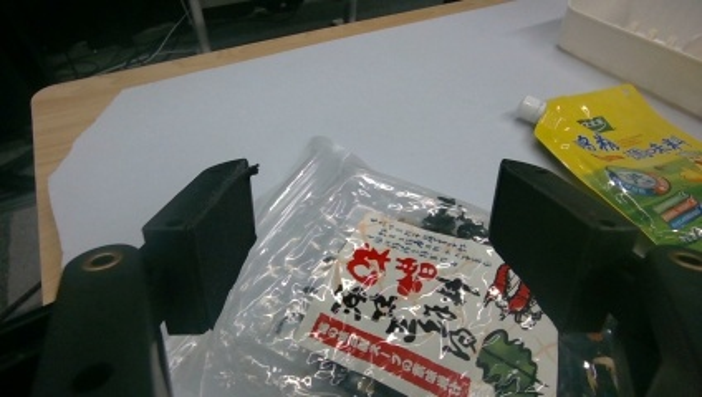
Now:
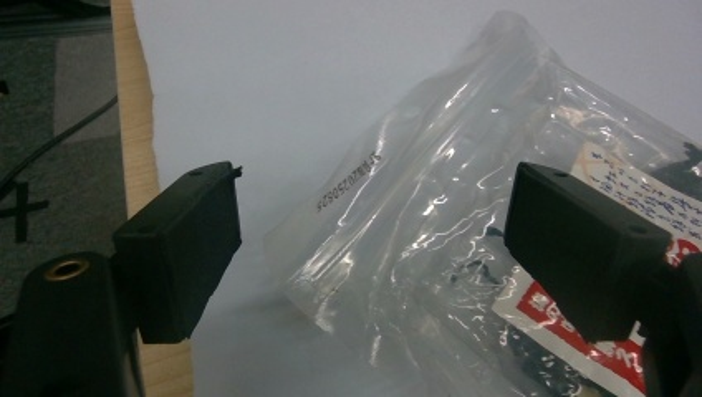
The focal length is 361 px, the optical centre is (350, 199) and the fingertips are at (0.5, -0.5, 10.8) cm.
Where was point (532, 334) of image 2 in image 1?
[329, 356]
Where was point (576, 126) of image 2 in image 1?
[361, 203]
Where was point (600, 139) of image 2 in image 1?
[378, 209]
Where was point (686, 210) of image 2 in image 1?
[431, 243]
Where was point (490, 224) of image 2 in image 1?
[294, 286]
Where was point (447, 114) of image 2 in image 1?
[274, 211]
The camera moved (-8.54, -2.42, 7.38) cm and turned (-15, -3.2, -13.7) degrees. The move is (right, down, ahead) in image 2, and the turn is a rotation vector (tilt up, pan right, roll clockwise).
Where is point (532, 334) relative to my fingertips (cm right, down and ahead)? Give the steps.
Match in image 1: (329, 356)
Lens distortion: small
Without the rotation = (329, 356) rotated by (15, 3.2, 13.7) degrees = (327, 247)
Shift in x = 327 - 532 = -205 px
Pixels from centre = 327 - 350 = -23 px
Depth = (focal length * move right - pixels from centre * move ahead) / shift = (361 * (-8.54) - (-23) * 7.38) / (-205) = (-3082.94 - (-169.74)) / (-205) = -2913.2 / (-205) = 14.2 cm
Right of the camera = (x - centre x) * depth / focal length = (532 - 350) * 14.2 / 361 = 7.2 cm
Down from the camera = (y - centre y) * depth / focal length = (334 - 199) * 14.2 / 361 = 5.3 cm
From the fingertips = (right, down, depth) - fingertips = (7.2, 5.3, 14.2) - (0.5, -0.5, 10.8) = (6.7, 5.8, 3.4) cm
Between the fingers? no
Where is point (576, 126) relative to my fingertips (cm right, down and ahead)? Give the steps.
Match in image 1: (361, 203)
Lens distortion: small
Without the rotation = (361, 203) rotated by (15, 3.2, 13.7) degrees = (392, 112)
Shift in x = 392 - 576 = -184 px
Pixels from centre = 392 - 350 = 42 px
Depth = (focal length * move right - pixels from centre * move ahead) / shift = (361 * (-8.54) - 42 * 7.38) / (-184) = (-3082.94 - 309.96) / (-184) = -3392.9 / (-184) = 18.4 cm
Right of the camera ≈ 11.7 cm
Down from the camera ≈ -3.7 cm
From the fingertips = (right, down, depth) - fingertips = (11.7, -3.7, 18.4) - (0.5, -0.5, 10.8) = (11.2, -3.2, 7.6) cm
Between the fingers? no
